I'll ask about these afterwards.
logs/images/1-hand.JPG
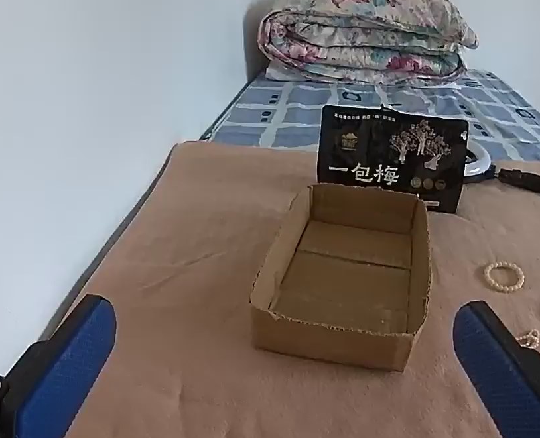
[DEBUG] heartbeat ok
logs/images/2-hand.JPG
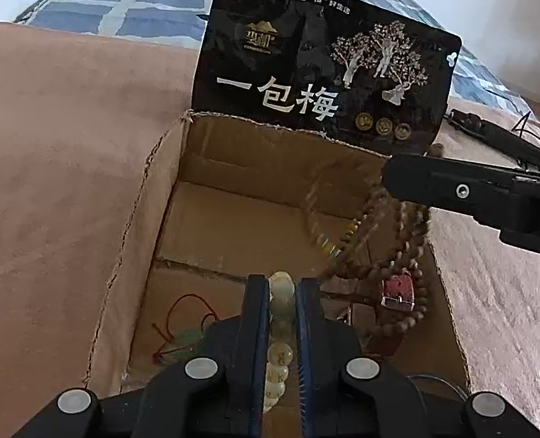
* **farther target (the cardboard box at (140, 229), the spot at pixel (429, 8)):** spot at pixel (429, 8)
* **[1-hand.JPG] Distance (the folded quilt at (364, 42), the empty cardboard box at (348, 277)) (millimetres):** 1010
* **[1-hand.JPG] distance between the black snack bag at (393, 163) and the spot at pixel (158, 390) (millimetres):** 465
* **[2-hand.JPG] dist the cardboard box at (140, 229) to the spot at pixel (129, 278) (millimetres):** 30
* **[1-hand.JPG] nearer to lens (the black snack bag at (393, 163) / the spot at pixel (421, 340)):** spot at pixel (421, 340)
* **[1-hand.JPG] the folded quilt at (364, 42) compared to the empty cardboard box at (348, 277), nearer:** empty cardboard box
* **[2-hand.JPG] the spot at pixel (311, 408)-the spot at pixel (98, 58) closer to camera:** spot at pixel (311, 408)
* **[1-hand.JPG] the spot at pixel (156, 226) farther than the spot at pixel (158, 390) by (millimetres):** 228
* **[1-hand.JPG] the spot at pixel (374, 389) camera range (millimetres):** 366
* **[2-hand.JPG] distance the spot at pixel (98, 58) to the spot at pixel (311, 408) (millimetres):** 434
